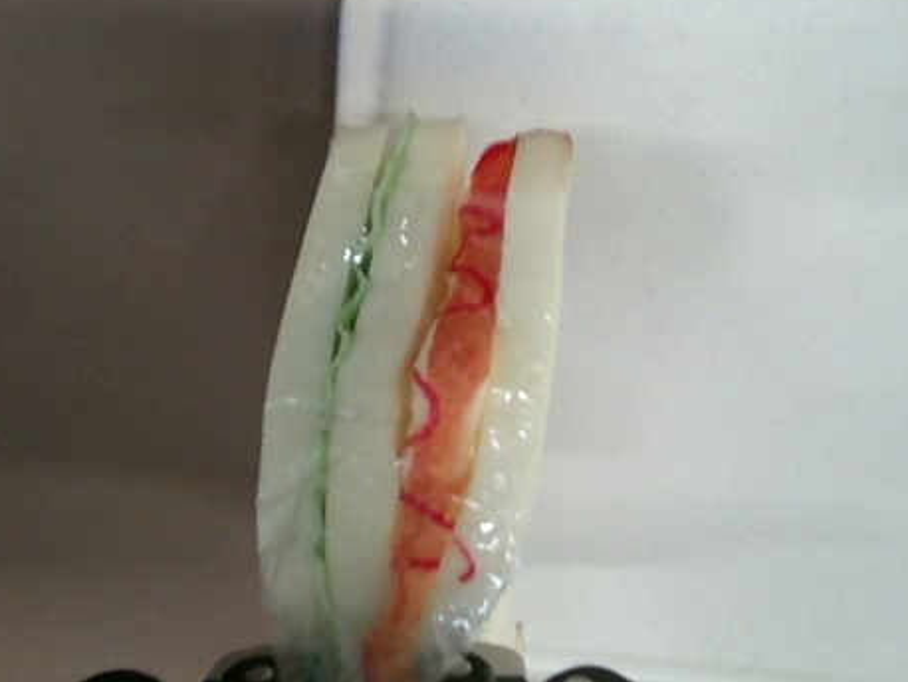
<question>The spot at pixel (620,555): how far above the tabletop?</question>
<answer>0.0 centimeters</answer>
